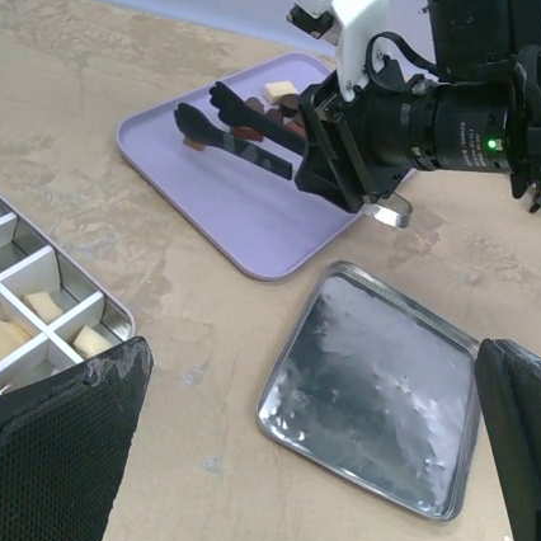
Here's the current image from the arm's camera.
Operator: Which way must you shift to be aligned with the lilac tray at (268, 224): left or right?
Robot: left
Operator: If the end effector travels 20 inches straight along where it's pointed, does it stop short of the lilac tray at (268, 224)? (yes/no)
Robot: No.
